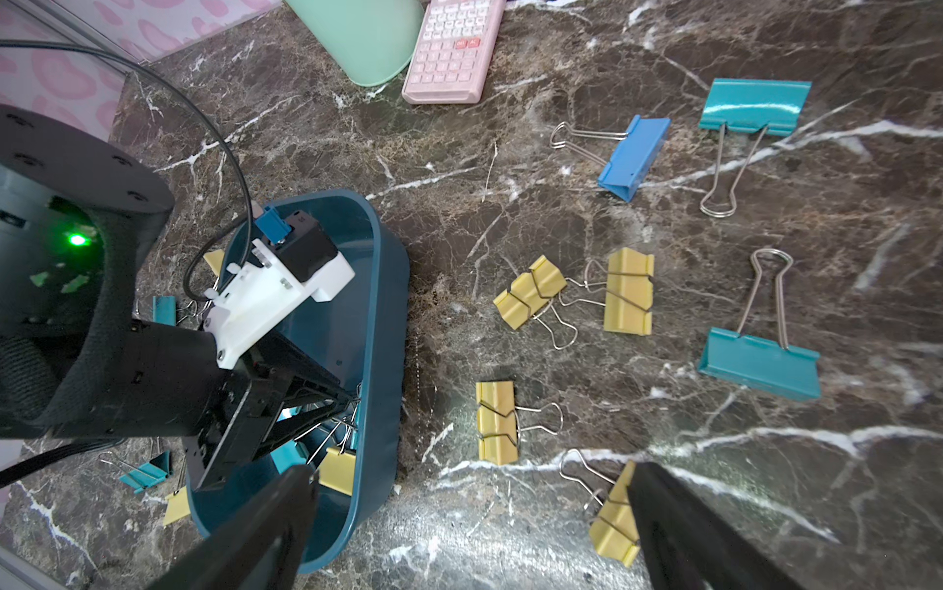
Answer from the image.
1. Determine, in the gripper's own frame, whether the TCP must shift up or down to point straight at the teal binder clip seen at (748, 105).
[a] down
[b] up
[b]
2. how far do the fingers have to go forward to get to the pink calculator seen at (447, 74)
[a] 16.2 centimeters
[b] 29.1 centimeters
[b]
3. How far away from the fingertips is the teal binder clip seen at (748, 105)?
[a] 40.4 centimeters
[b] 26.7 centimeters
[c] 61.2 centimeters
[b]
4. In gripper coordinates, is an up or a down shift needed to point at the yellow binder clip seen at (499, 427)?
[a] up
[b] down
[b]
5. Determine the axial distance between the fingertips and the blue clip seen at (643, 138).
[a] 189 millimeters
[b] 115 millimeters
[a]
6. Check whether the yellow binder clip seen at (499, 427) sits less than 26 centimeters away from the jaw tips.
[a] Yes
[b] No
[a]
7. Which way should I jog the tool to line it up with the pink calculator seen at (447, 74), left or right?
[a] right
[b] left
[b]
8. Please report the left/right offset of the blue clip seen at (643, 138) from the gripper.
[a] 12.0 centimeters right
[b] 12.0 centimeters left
[a]
